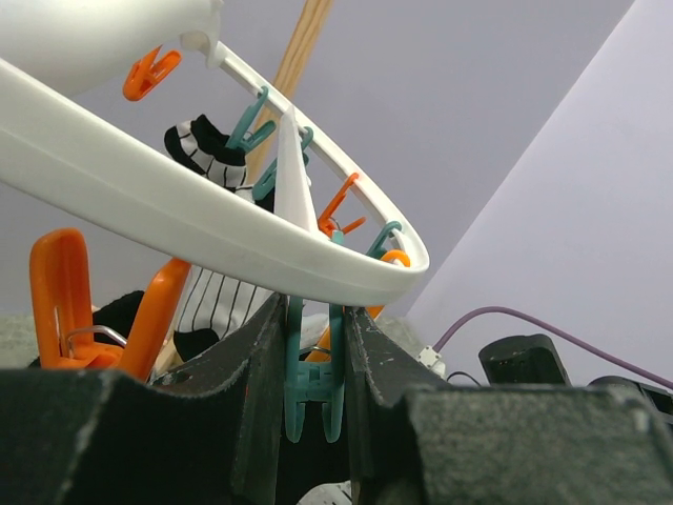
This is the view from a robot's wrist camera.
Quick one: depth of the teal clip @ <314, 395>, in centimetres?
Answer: The teal clip @ <314, 395> sits about 14 cm away.
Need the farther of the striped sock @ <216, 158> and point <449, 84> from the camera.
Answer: Point <449, 84> is further.
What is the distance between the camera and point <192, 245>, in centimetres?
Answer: 9 cm or so.
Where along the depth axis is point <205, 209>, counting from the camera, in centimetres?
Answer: 9 cm from the camera.
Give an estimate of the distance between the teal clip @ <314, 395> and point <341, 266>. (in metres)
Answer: Close to 0.05 m.
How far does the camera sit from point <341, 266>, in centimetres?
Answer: Looks like 11 cm.
